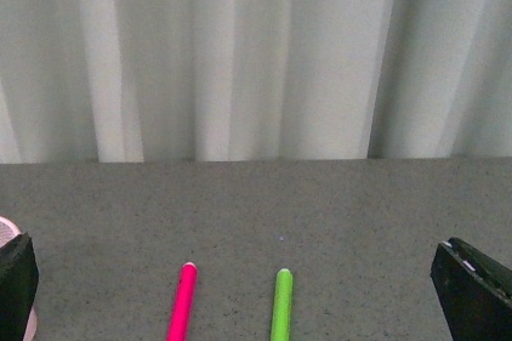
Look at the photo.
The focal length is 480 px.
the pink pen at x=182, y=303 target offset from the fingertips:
1.3 centimetres left / 27.5 centimetres down / 22.9 centimetres forward.
